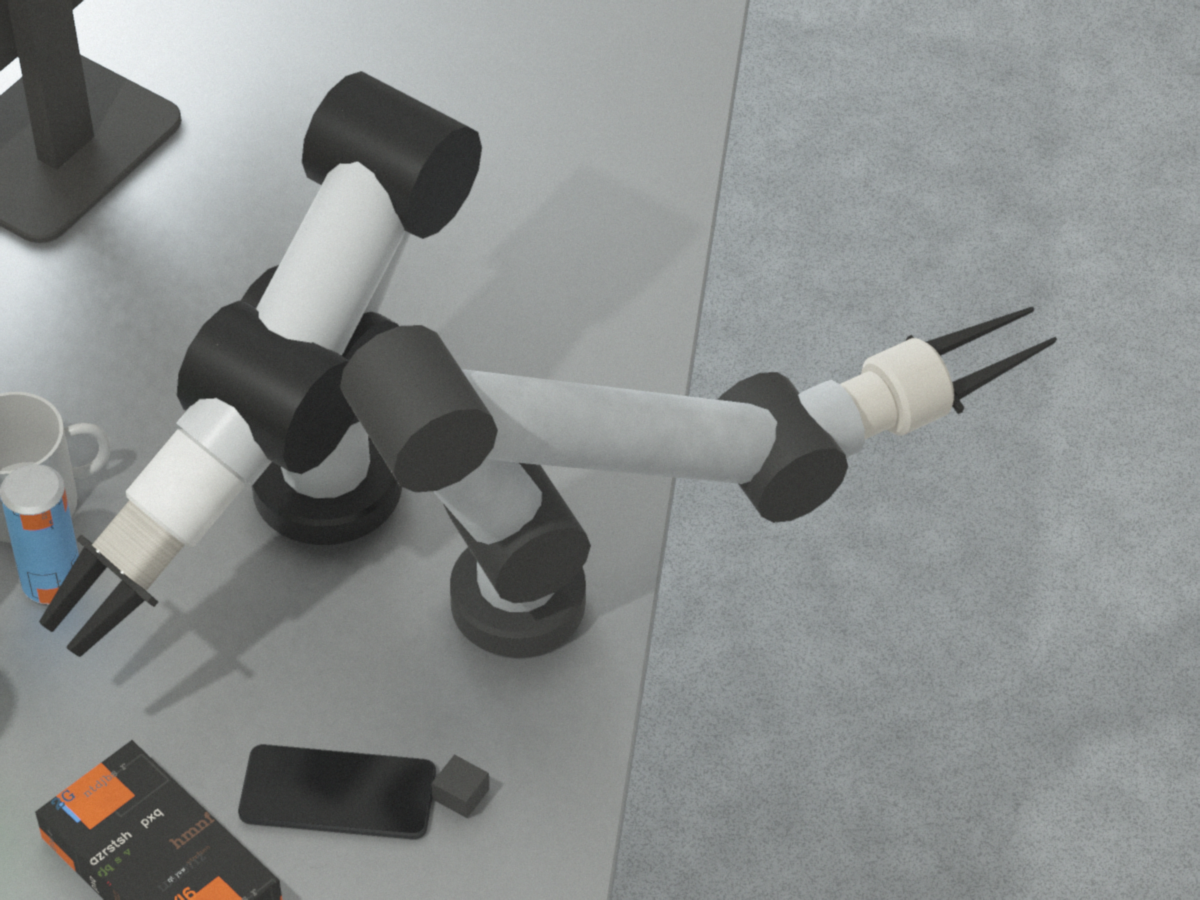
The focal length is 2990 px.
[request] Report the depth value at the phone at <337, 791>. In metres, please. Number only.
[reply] 2.45
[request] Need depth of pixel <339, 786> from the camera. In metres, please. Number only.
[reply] 2.45
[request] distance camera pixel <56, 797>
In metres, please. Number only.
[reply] 2.40
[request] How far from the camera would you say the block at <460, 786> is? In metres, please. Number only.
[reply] 2.43
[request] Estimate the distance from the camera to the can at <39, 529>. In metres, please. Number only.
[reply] 2.49
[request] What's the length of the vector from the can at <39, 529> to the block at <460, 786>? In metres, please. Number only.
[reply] 0.41
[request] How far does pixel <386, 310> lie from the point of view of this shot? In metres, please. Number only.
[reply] 2.79
